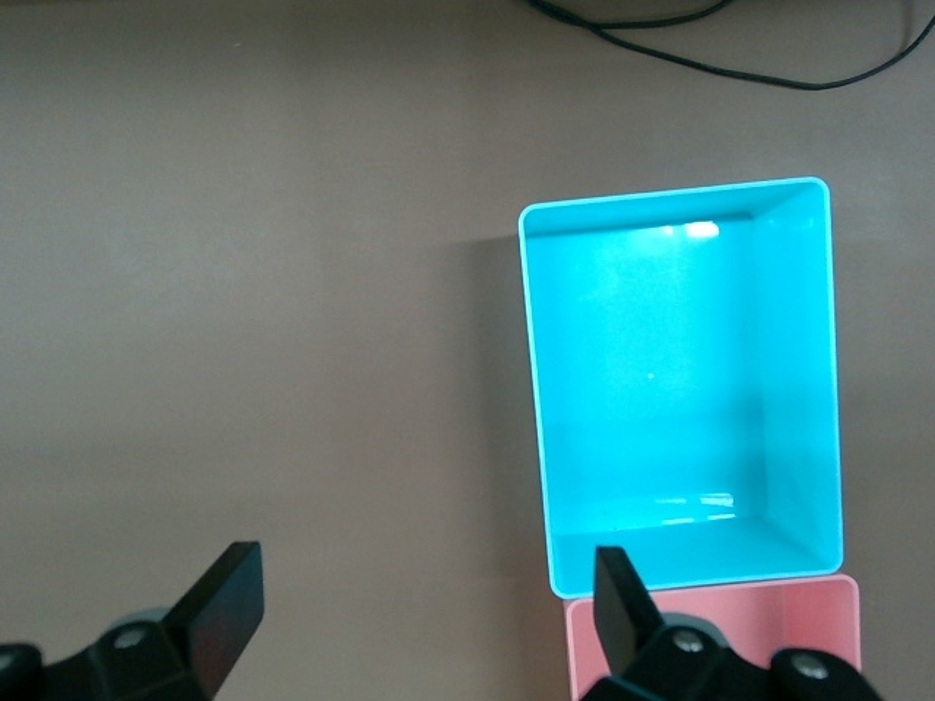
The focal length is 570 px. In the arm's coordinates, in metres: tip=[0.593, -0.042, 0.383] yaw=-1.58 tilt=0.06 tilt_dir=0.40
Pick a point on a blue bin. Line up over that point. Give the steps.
Blue bin: pixel (680, 305)
Spot straight below the gripper: (465, 390)
Error right in the picture ≈ 0.203 m
Error up in the picture ≈ 0.079 m
Picture right, in the arm's axes = (cos(yaw), sin(yaw)) = (cos(-1.58), sin(-1.58)) = (-0.009, -1.000)
Picture up, in the arm's axes = (-sin(yaw), cos(yaw)) = (1.000, -0.009)
Move = error right · picture right + error up · picture up = 0.203 · (-0.009, -1.000) + 0.079 · (1.000, -0.009) = (0.077, -0.204) m
Target = tip + move = (0.593, -0.042) + (0.077, -0.204) = (0.670, -0.246) m
Length of the move = √(0.077² + (-0.204)²) = 0.218 m
Already lined up (within 0.02 m)? 0.218 ≥ 0.02, so no
